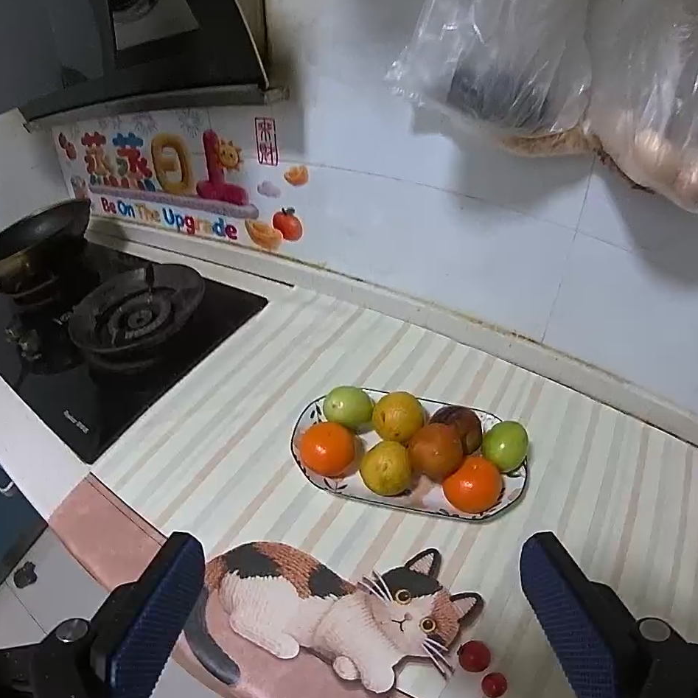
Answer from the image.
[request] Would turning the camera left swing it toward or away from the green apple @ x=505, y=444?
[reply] away from
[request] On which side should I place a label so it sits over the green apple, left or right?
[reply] right
